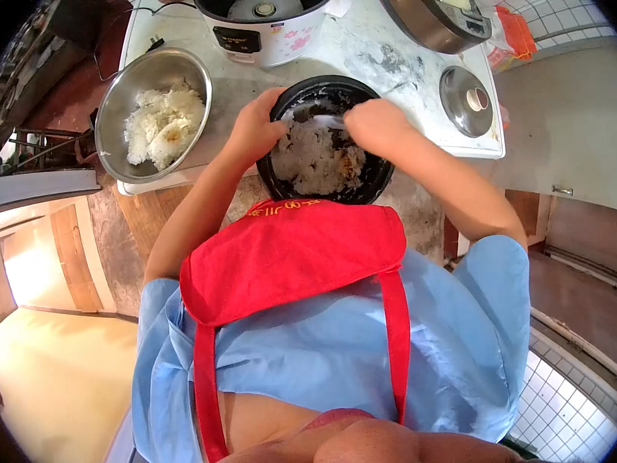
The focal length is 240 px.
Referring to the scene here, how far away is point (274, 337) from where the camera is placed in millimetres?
170

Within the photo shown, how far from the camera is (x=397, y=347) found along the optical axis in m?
0.144

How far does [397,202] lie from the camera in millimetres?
1363

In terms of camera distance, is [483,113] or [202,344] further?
[483,113]

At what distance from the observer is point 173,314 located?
190 mm

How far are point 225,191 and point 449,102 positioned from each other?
1.822 ft

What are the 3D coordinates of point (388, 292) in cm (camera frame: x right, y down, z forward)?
(6.1, 4.7, 16.9)

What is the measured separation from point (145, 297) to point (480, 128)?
0.804m

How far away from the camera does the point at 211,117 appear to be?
0.417 m

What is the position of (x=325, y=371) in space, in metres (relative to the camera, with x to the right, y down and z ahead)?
(0.011, 0.092, 0.136)

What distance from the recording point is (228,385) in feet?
0.473

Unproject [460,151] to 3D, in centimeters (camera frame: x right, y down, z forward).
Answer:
(39.6, -21.2, 50.1)

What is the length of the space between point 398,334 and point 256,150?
255mm

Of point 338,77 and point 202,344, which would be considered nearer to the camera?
point 202,344

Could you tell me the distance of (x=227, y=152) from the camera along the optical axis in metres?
0.276

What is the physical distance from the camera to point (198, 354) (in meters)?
0.154

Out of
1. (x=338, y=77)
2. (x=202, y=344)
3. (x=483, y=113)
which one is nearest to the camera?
(x=202, y=344)

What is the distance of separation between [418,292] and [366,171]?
30.7 centimetres

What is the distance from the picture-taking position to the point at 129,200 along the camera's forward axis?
114.8cm

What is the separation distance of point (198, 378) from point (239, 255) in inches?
4.87

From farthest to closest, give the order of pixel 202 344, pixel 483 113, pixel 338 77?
pixel 483 113 > pixel 338 77 > pixel 202 344

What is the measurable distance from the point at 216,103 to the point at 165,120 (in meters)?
0.112
